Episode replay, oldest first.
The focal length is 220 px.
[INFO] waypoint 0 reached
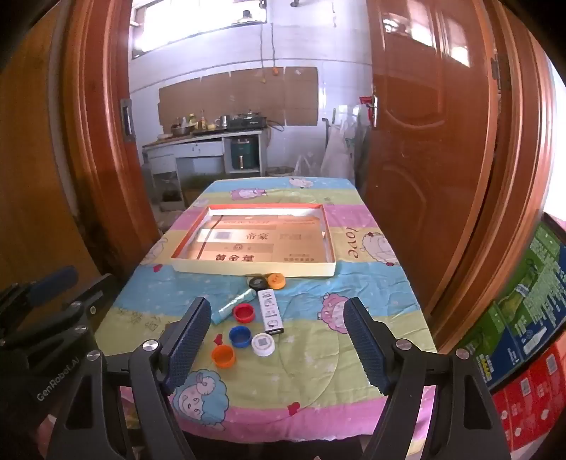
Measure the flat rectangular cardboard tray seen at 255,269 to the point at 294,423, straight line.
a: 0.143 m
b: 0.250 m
b
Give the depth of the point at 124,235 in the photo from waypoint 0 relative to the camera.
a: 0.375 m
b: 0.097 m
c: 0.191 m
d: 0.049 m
a
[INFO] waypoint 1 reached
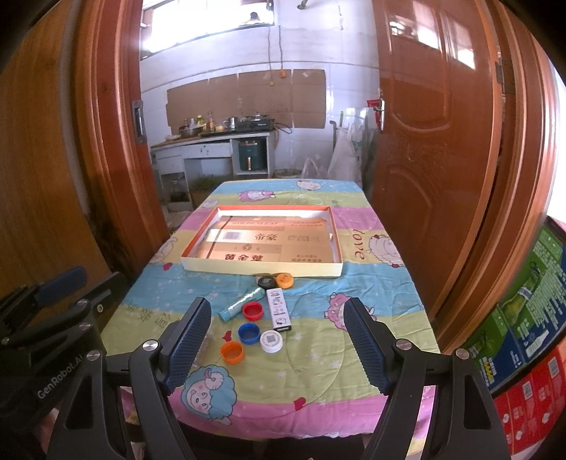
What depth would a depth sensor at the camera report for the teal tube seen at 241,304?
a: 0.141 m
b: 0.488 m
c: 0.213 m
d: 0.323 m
d
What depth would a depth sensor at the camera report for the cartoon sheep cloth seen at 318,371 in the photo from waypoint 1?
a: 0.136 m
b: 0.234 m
b
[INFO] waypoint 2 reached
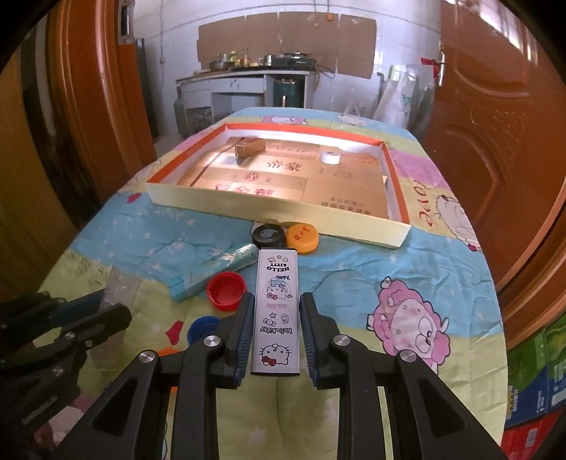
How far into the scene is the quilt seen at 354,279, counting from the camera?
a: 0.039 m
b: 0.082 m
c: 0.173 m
c
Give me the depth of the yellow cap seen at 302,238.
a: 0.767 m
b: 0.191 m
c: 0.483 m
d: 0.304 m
b
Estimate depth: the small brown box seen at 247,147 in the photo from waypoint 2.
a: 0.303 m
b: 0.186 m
a
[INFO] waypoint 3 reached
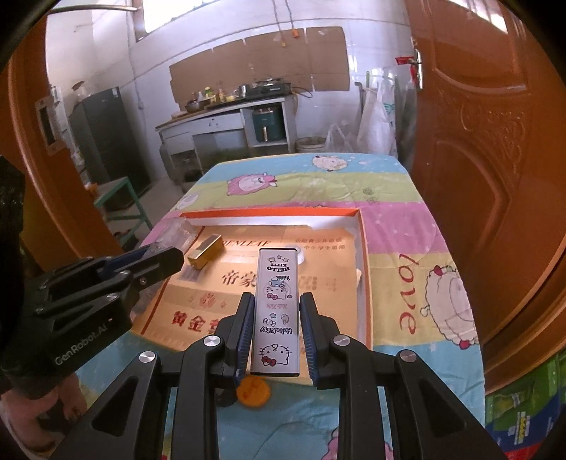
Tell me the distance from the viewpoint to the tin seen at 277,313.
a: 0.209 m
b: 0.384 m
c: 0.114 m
c
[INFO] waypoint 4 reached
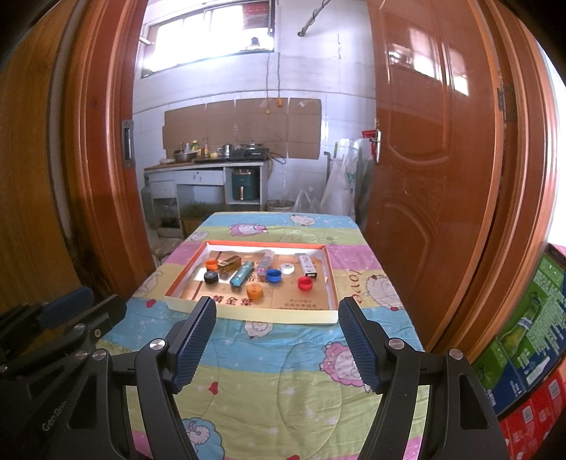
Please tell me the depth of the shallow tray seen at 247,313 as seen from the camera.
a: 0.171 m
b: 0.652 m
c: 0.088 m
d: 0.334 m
d
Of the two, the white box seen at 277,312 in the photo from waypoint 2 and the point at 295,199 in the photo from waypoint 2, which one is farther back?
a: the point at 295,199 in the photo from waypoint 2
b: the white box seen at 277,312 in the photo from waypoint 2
a
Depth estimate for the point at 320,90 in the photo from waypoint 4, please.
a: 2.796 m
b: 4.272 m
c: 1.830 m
c
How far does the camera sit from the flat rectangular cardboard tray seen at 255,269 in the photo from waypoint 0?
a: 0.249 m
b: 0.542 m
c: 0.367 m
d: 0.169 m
c
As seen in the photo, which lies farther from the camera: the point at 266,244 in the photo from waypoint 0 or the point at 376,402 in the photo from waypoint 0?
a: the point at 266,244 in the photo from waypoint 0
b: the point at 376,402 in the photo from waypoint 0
a
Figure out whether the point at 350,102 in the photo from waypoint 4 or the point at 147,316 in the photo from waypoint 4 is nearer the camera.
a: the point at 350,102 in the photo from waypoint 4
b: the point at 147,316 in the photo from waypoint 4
b
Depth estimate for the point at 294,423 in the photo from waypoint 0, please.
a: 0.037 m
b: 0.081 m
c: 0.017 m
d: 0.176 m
d
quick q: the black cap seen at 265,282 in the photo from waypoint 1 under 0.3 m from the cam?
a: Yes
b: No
b
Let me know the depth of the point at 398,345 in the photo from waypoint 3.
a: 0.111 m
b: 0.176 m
b
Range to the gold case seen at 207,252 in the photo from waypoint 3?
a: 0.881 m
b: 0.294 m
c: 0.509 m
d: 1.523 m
b
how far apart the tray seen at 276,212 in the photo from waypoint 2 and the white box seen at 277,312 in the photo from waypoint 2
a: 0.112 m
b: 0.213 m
a
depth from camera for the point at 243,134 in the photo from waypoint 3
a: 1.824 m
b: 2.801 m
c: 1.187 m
a
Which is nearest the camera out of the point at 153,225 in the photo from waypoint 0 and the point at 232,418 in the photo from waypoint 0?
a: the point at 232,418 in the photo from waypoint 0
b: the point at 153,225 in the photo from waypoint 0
a
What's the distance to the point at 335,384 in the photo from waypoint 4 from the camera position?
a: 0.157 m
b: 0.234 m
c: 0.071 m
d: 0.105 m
b
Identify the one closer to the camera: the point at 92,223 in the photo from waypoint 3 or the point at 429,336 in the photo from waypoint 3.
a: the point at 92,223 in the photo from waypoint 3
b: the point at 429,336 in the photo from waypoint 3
b
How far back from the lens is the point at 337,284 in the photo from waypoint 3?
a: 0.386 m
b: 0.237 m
b
